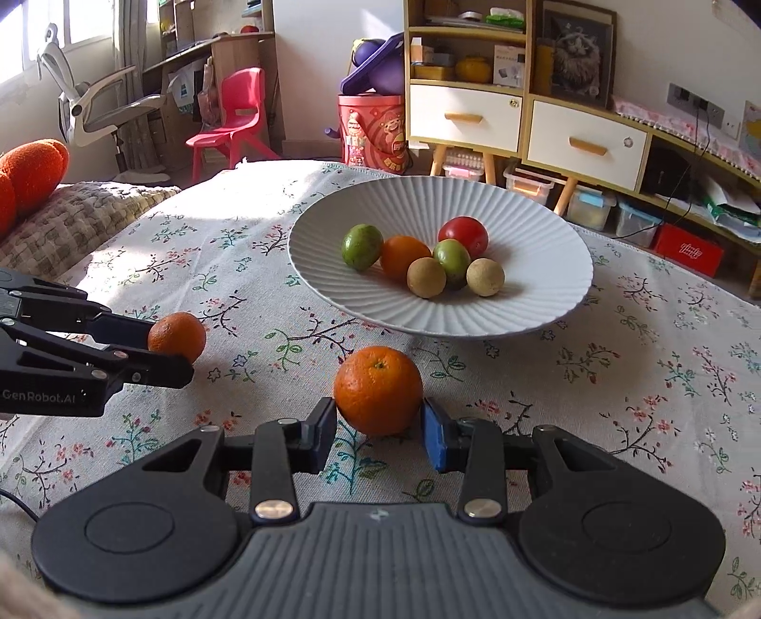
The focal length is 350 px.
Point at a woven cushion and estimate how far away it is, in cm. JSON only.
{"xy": [107, 203], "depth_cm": 35.7}
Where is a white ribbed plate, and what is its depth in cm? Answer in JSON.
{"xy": [545, 261], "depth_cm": 23.2}
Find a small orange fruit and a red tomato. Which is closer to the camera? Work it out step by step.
Small orange fruit: pixel (379, 383), depth: about 13.0 cm
Red tomato: pixel (469, 231), depth: about 24.9 cm
Comparison: 13.0 < 24.9
Answer: small orange fruit
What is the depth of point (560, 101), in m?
0.774
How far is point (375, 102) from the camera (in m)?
1.046
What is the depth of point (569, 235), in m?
0.234
